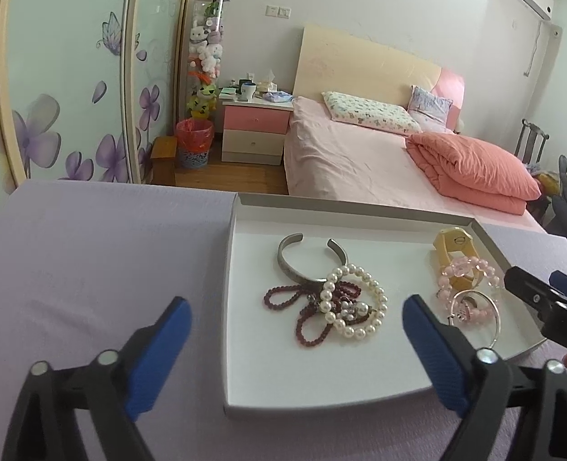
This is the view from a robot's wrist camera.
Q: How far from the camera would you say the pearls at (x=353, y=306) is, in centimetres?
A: 22 cm.
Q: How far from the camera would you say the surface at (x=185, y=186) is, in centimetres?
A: Its depth is about 162 cm.
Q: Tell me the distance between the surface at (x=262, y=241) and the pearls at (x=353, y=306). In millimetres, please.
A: Just about 110 mm.
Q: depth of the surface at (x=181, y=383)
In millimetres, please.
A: It's about 159 mm away.
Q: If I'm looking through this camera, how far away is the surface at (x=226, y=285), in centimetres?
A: It's 20 cm away.
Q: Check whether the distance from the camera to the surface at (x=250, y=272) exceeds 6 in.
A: yes
